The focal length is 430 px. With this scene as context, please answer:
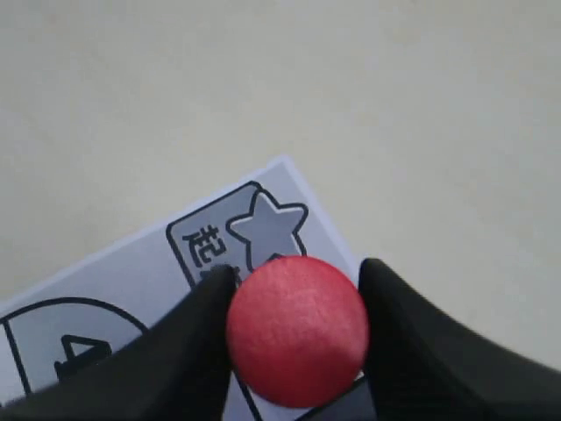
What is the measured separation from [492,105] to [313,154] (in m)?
0.10

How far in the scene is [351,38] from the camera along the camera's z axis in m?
0.24

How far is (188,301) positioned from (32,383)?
0.12 m

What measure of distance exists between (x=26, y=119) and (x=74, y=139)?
29 mm

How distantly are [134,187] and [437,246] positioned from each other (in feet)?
0.47

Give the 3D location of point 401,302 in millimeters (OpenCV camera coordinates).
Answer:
(25, 22, 90)

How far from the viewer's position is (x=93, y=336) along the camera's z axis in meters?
0.18

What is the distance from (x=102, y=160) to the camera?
0.21 m

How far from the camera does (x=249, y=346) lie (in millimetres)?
97

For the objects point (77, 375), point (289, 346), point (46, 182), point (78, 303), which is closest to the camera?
point (77, 375)

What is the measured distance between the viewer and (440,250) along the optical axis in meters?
0.20

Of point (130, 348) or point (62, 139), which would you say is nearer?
point (130, 348)

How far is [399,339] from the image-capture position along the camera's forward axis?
8.2cm

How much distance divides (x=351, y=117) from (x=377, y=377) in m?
0.15

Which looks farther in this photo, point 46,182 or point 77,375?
point 46,182

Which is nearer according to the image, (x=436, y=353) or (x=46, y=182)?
(x=436, y=353)

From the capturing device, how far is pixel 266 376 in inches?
3.77

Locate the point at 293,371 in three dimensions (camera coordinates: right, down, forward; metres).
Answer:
(0.003, 0.039, 0.095)

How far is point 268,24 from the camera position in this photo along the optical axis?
0.800 feet

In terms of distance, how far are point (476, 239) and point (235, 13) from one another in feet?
0.57

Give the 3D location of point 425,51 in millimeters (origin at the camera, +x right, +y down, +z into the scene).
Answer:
(80, -78, 239)

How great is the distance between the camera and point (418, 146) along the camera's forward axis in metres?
0.21

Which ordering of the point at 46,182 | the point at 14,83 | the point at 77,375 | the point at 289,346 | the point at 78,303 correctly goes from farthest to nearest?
1. the point at 14,83
2. the point at 46,182
3. the point at 78,303
4. the point at 289,346
5. the point at 77,375
